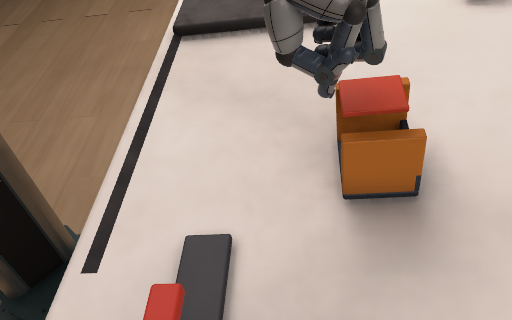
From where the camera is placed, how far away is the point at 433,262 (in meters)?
0.377

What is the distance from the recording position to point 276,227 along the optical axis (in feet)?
1.399

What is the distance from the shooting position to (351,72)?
0.591 m

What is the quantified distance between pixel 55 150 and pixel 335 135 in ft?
5.165

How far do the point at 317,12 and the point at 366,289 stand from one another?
0.218 metres

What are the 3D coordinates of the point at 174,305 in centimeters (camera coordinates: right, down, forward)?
(-5.2, 9.3, 29.3)

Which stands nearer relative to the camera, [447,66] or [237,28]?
[447,66]

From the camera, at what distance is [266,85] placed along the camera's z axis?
1.960ft

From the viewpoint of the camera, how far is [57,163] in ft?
5.740

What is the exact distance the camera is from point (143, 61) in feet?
7.311

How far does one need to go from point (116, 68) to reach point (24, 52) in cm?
66.0

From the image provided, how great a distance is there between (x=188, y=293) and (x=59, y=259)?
93.2 cm

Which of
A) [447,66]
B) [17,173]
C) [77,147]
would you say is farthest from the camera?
[77,147]

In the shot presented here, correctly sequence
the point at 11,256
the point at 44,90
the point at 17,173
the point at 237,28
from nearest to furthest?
1. the point at 237,28
2. the point at 17,173
3. the point at 11,256
4. the point at 44,90

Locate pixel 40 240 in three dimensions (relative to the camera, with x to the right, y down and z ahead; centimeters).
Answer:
(-52.5, 19.6, 111.4)

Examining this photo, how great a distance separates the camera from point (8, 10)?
297.3cm

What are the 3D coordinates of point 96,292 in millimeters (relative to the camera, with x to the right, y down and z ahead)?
(-141, 117, 403)

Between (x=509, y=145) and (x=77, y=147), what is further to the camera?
(x=77, y=147)

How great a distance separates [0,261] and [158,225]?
0.805 meters

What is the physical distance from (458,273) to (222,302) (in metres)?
0.191

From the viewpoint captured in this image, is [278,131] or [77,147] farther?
[77,147]

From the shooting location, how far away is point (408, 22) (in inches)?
26.06

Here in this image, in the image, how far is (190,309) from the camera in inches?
14.43
